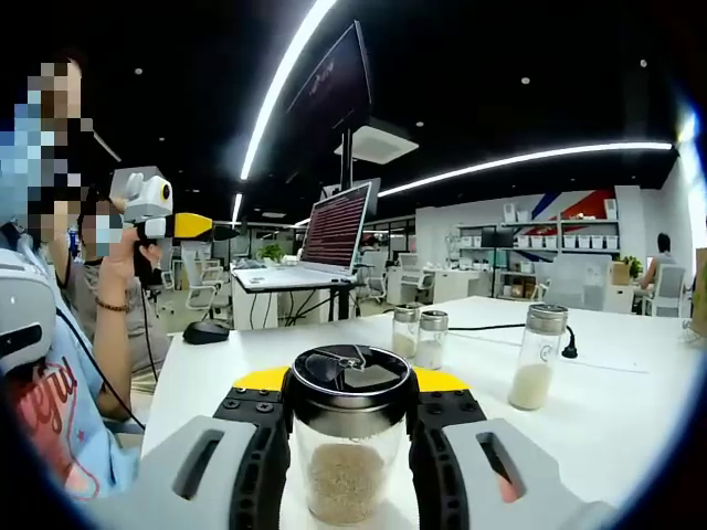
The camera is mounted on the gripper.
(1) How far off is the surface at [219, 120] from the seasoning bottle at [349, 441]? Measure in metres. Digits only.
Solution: 3.47
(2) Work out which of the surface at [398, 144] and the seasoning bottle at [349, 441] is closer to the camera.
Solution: seasoning bottle at [349, 441]
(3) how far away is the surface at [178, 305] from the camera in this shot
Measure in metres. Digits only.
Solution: 3.07
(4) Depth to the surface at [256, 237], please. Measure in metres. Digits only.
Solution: 4.86
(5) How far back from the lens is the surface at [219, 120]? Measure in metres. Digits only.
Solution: 2.31
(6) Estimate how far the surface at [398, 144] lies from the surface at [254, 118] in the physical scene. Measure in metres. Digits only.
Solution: 1.96
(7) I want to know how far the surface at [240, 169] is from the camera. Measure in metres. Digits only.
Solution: 3.89
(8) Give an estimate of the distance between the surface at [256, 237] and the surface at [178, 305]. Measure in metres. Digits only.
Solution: 2.33
